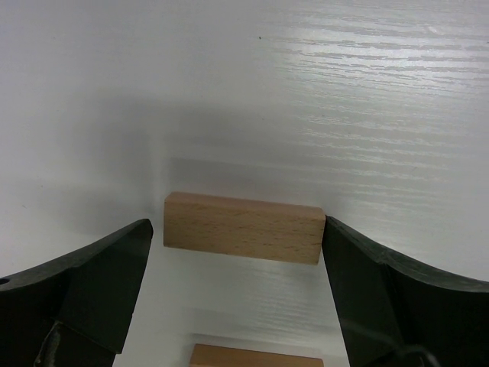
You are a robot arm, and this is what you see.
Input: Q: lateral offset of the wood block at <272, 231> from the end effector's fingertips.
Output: From here, 17 millimetres to the right.
